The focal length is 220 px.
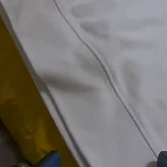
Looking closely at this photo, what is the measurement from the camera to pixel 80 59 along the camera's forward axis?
17.7cm

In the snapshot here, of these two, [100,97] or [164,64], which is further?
[164,64]

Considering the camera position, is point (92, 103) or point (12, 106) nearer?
point (92, 103)

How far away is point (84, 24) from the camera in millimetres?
195

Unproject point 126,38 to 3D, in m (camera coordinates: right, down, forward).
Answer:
(0.040, -0.043, 0.202)

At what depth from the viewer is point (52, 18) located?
191mm

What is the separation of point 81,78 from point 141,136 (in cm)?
6.4

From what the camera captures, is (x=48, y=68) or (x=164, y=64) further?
(x=164, y=64)

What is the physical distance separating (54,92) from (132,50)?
8.3 cm

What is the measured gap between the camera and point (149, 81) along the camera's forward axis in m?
0.186

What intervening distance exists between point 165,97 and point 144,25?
0.290 ft

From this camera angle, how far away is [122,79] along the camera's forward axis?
0.577ft

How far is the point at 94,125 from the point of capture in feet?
0.527

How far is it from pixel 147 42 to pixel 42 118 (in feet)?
0.410

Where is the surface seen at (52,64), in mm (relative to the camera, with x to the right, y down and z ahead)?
(-25, -15, 174)

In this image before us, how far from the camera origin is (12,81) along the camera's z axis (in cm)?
20.6

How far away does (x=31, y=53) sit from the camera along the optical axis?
17.7 cm

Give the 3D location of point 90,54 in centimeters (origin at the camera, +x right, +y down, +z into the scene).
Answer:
(0.5, -2.3, 17.9)

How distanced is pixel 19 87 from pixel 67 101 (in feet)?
0.193

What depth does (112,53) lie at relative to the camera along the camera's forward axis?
0.612 ft
